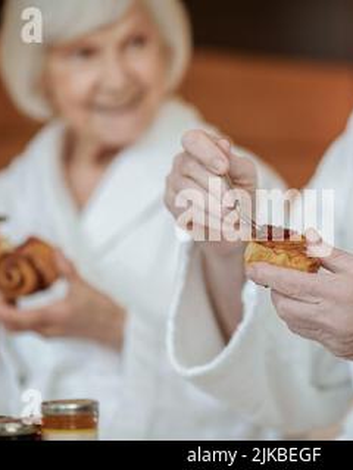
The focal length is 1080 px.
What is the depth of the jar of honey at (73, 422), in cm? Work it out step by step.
Endpoints: (41, 419), (98, 419)
True size ≈ 5.6 cm
Size in the image = 98 − 41 = 57 px
Distance = focal length × true size / size in the image = 1080 × 5.6 / 57 = 106.1 cm
